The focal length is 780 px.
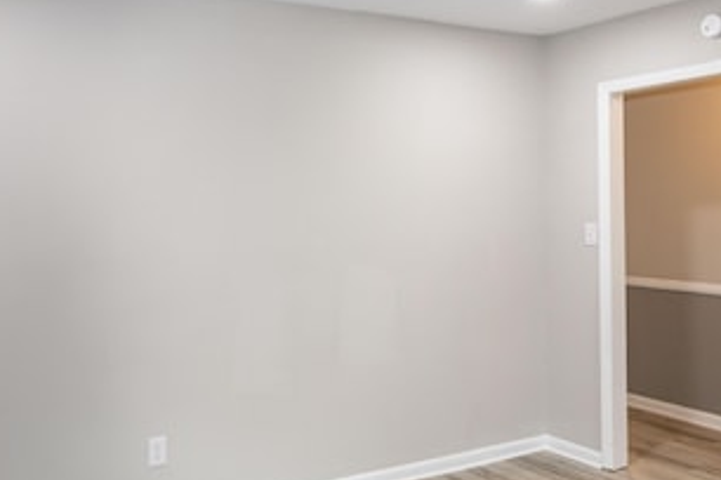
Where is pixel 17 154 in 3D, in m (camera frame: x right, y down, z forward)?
(-1.34, -0.34, 2.98)

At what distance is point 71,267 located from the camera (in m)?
3.09

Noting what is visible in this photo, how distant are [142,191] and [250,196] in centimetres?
51

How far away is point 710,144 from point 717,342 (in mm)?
1254

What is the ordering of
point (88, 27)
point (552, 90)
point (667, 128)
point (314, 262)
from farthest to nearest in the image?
point (667, 128), point (552, 90), point (314, 262), point (88, 27)

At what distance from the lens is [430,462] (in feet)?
13.6

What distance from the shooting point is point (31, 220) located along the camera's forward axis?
9.87 ft

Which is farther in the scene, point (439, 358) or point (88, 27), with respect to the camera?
point (439, 358)

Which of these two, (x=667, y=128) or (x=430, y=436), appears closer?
(x=430, y=436)

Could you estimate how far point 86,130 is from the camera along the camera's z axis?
312 cm

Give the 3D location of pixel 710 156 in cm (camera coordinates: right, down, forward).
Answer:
(221, -53, 513)

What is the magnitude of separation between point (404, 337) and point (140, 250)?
149cm

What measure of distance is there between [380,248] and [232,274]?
84 cm

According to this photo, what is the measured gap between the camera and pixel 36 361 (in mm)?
3015

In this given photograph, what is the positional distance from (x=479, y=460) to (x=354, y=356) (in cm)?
102

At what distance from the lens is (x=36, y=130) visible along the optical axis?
3.02m

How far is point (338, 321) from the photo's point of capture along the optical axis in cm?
384

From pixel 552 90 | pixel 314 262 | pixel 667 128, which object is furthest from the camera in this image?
pixel 667 128

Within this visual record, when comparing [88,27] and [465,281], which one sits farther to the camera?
[465,281]

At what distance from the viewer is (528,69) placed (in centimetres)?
454

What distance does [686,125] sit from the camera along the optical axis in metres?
5.25

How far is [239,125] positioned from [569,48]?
2015 mm

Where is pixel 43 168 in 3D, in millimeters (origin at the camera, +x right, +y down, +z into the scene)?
(-1262, -285, 3030)
